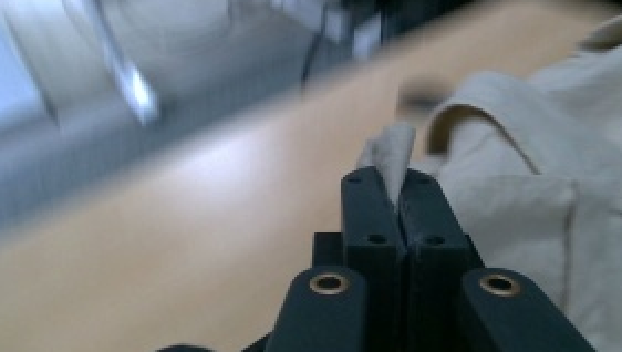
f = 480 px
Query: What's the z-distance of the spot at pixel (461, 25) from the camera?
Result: 51.8 cm.
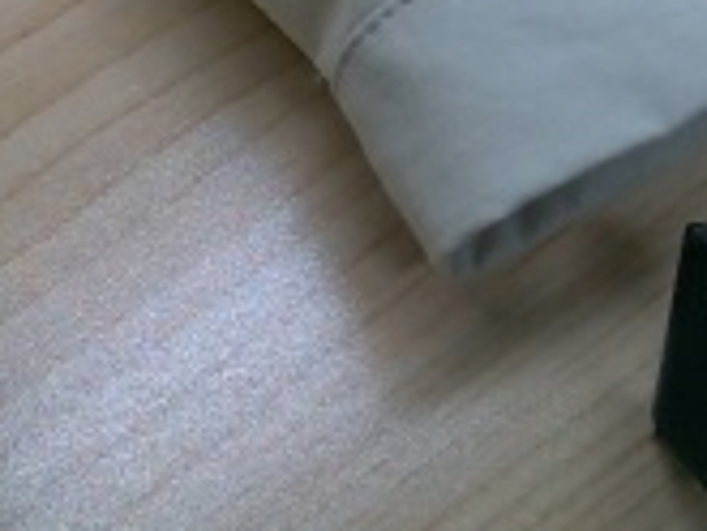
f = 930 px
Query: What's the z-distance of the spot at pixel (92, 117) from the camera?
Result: 11.7 cm.
